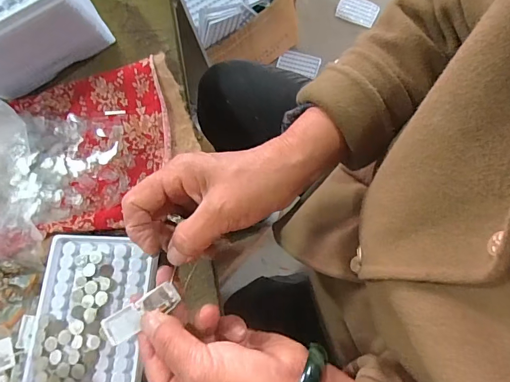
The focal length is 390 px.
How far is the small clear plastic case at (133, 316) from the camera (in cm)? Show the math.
Opposite edges: (105, 337), (178, 291)
Real size ~ 6.0 cm
Size in pixels = sqrt((178 - 105)**2 + (337 - 291)**2) = 86 px
Distance = focal length * real size / size in pixels = 390 * 6.0 / 86 = 27.2 cm
